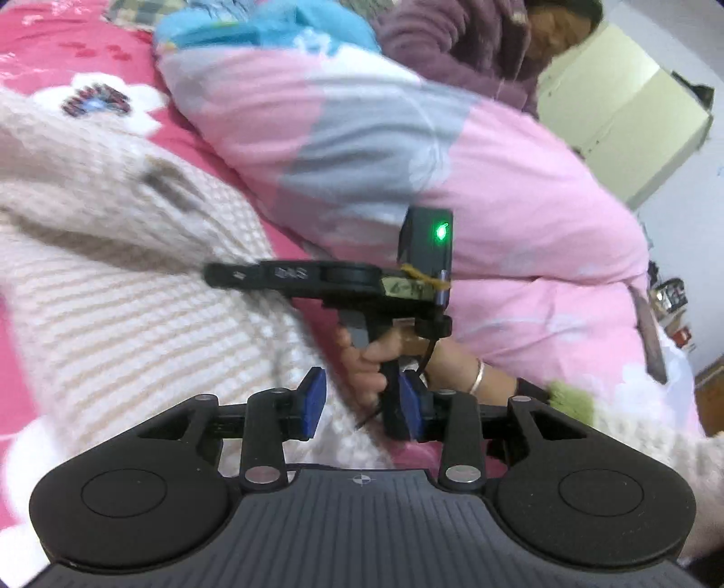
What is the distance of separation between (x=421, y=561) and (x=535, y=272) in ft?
1.171

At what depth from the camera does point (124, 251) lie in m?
0.200

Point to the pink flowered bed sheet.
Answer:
[54, 45]

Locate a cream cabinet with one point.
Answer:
(624, 118)

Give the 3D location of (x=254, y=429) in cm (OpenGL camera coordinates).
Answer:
(-2.9, -3.4, -7.7)

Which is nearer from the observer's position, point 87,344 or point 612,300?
point 87,344

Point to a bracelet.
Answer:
(478,376)

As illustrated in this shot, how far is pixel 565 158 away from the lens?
30.8cm

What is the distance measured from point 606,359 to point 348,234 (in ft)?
1.122

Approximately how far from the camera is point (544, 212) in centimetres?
31.1

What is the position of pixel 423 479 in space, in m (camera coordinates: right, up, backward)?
(0.011, -0.037, -0.060)

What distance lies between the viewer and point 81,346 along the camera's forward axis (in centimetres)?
14.5

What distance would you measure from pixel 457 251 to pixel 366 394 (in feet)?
0.606

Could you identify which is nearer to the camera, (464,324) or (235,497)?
(235,497)

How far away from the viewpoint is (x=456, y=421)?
8.4cm

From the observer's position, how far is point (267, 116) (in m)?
0.338

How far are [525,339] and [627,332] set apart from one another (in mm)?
146

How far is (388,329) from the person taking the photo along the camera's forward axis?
0.261 m

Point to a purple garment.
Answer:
(452,35)

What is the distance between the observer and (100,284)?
17.3 centimetres

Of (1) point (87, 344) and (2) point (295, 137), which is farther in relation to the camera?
(2) point (295, 137)
